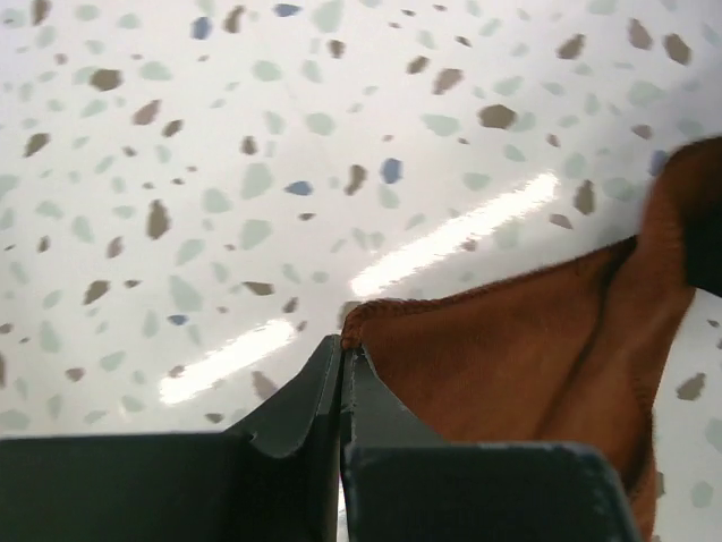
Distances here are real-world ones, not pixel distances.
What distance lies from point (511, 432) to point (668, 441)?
10.3 centimetres

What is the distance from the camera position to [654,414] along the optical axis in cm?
23.7

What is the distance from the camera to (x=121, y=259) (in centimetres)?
27.7

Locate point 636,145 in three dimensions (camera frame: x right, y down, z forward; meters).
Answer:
(0.161, -0.073, 0.254)

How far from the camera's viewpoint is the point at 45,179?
28.8 centimetres

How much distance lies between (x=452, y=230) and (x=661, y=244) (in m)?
0.105

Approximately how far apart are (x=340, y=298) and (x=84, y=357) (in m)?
0.164

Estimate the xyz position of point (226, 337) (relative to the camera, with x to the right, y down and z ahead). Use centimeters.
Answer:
(-8.1, 4.0, 26.6)

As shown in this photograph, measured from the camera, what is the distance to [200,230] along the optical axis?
0.900 feet

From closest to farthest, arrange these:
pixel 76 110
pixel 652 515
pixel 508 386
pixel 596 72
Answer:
pixel 508 386 → pixel 652 515 → pixel 596 72 → pixel 76 110

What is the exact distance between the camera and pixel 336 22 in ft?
0.915

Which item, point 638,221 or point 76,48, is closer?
point 638,221

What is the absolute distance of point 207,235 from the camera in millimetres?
273

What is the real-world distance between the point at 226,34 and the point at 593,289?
0.876ft

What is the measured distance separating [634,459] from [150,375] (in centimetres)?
26.6

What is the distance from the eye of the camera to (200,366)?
10.47 inches

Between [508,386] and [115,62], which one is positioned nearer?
[508,386]

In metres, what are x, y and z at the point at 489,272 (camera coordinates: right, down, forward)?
(0.074, 0.001, 0.255)

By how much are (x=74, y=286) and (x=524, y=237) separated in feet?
0.912

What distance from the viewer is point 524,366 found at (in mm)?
205

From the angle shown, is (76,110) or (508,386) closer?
(508,386)

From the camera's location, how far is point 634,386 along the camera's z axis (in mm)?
199

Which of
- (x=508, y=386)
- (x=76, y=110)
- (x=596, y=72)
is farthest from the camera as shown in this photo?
(x=76, y=110)
